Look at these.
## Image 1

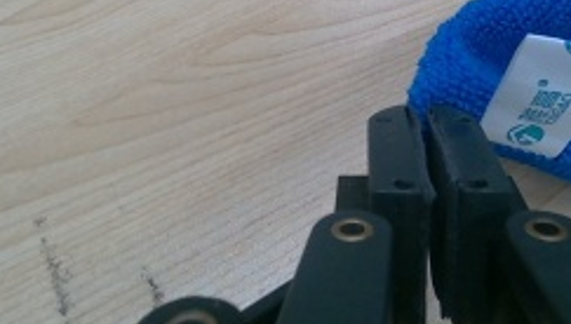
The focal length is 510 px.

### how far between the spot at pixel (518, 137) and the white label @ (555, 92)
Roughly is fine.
About 2 cm.

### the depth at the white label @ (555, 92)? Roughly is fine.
About 9 cm.

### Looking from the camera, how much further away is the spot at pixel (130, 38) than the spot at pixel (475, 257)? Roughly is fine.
About 11 cm.

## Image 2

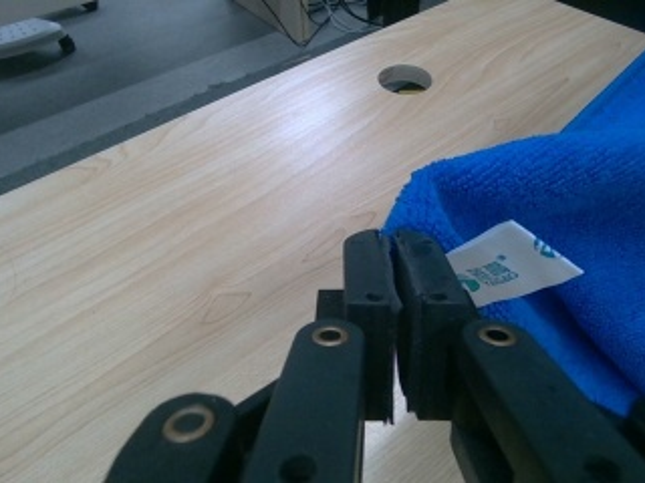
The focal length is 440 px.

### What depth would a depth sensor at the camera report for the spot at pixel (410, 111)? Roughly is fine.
About 36 cm.

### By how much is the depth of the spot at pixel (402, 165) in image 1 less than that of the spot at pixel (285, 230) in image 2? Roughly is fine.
21 cm.

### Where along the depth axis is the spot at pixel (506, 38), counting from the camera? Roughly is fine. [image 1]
About 10 cm.

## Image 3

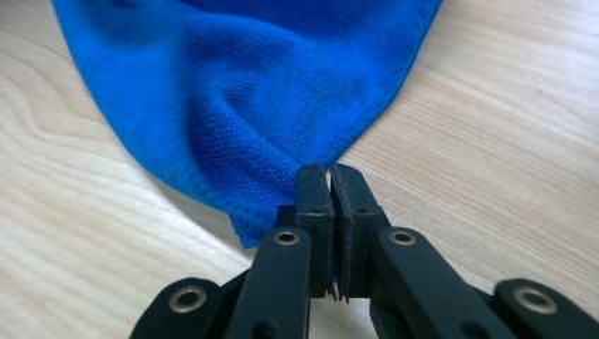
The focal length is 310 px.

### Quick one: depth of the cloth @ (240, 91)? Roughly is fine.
About 13 cm.

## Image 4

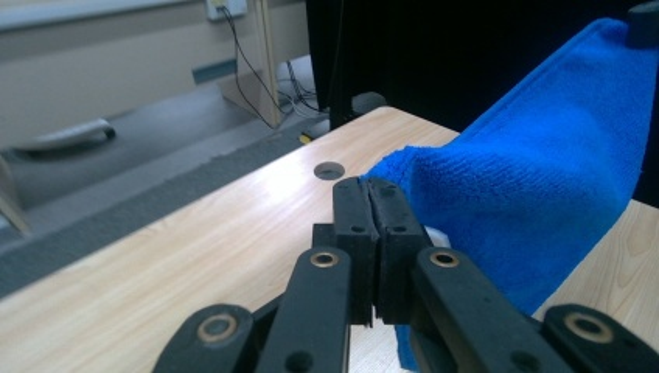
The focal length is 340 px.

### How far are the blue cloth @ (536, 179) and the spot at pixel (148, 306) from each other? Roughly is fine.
About 37 cm.

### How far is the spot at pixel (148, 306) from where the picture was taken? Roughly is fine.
About 35 cm.

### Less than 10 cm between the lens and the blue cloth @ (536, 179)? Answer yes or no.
No.

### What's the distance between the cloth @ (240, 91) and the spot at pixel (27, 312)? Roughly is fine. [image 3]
About 11 cm.

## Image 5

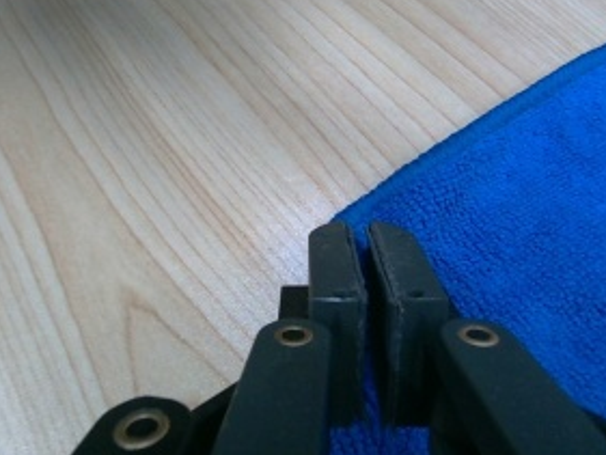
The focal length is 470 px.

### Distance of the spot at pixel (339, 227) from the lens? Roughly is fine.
About 10 cm.

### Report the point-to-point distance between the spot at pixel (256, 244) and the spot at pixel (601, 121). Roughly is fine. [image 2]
About 20 cm.

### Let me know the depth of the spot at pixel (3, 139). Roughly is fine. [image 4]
About 111 cm.

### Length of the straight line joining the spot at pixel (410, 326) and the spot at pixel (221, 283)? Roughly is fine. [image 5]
About 6 cm.

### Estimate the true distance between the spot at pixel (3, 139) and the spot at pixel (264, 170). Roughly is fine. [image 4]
About 114 cm.

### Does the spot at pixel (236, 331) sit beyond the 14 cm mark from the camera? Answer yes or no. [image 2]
Yes.

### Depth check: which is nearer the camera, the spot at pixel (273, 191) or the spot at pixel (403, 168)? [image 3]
The spot at pixel (273, 191).

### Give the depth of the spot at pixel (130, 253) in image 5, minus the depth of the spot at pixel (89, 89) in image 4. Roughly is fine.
-108 cm.

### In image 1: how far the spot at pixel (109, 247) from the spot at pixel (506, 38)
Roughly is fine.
About 12 cm.

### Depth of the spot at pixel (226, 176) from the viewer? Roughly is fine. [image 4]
About 148 cm.

